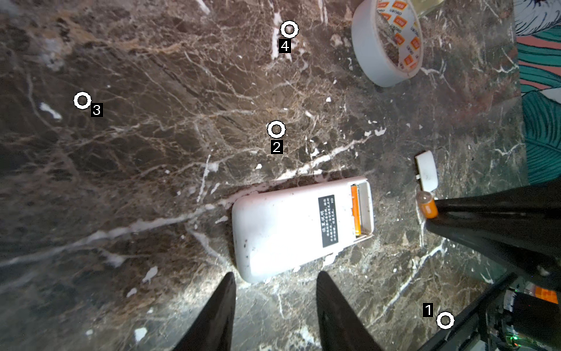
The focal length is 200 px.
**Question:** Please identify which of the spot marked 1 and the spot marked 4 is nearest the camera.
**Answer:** I'd say the spot marked 4.

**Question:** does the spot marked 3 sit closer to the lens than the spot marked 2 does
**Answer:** yes

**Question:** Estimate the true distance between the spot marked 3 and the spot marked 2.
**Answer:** The distance is about 11.8 centimeters.

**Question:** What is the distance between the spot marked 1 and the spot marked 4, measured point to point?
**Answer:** My estimate is 39.3 centimeters.

